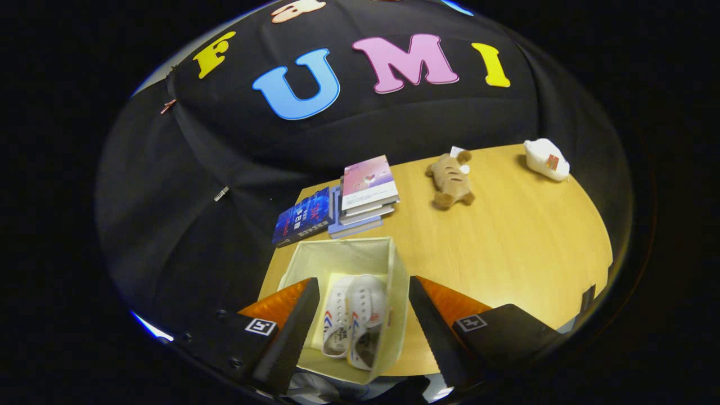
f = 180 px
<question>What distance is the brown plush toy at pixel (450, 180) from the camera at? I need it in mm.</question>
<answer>Roughly 474 millimeters.</answer>
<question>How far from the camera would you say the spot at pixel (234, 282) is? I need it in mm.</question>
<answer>I'd estimate 677 millimeters.</answer>
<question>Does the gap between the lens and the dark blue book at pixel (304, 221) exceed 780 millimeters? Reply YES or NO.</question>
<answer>NO</answer>
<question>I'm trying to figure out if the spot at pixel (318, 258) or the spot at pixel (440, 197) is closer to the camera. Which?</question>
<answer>The spot at pixel (318, 258), by the look of it.</answer>
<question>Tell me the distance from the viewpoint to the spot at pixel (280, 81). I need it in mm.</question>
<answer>Estimated at 458 millimeters.</answer>
